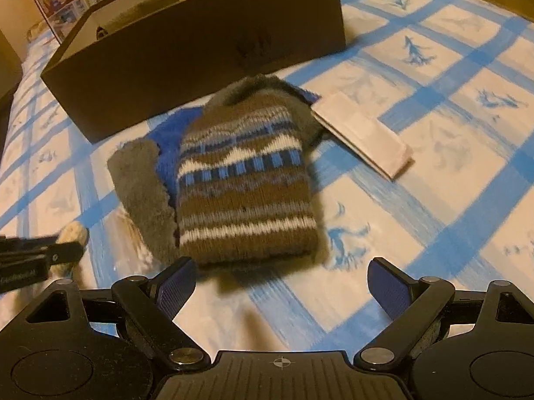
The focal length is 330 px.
1. Is the brown patterned knit sock at [245, 187] too big across to fit between gripper fingers set to 0.049 metres?
A: No B: Yes
B
2. Which direction, right or left, gets the white flat packet at [361, 135] over to the grey fuzzy sock at [143, 196]?
A: right B: left
B
3. Would a person carrying the white flat packet at [361, 135] over to the brown patterned knit sock at [245, 187] have to move it toward the right or the left side of the photo?
A: right B: left
B
4. Camera-relative depth: does the brown open box at [204, 43] move closer or farther to get to the brown patterned knit sock at [245, 187]?
A: closer B: farther
A
5. State whether the brown open box at [204, 43] lies to the right or left of the white flat packet at [361, 135] as seen in the image.
A: right B: left
B
6. Which direction in the image, down or up, should the white flat packet at [361, 135] be moved toward the grey fuzzy sock at [143, 196]?
A: down B: up
A
7. Toward the grey fuzzy sock at [143, 196] in the image: is the brown open box at [204, 43] moved up or down?
A: up B: down
B
8. Please state whether the brown open box at [204, 43] is down or up from the brown patterned knit sock at [245, 187] in the image frame.
A: down B: up
B
